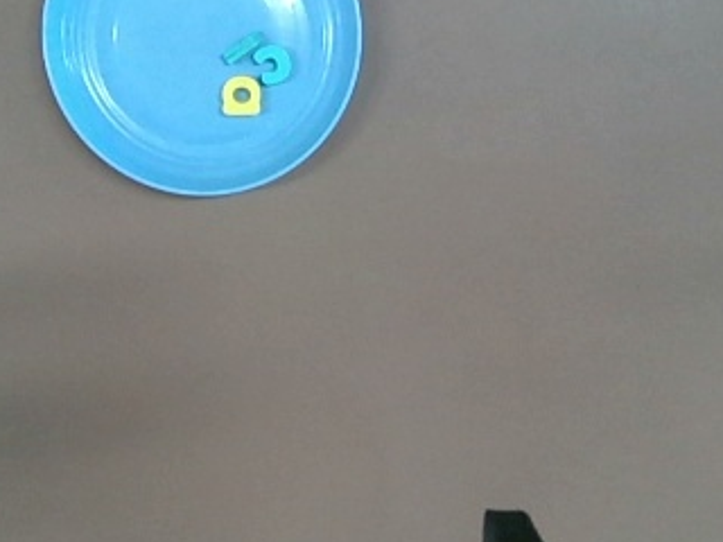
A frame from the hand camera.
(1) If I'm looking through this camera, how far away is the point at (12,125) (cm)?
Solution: 54.6 centimetres
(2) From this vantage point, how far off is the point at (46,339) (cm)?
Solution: 58.1 centimetres
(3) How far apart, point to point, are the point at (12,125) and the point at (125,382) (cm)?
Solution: 18.9 centimetres
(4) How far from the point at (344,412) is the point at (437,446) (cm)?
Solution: 7.0 centimetres
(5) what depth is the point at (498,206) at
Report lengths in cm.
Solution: 59.3 centimetres
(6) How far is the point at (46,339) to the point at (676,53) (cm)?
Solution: 46.0 centimetres
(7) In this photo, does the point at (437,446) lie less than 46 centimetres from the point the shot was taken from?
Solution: no
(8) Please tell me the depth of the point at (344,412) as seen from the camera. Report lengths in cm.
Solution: 61.5 centimetres
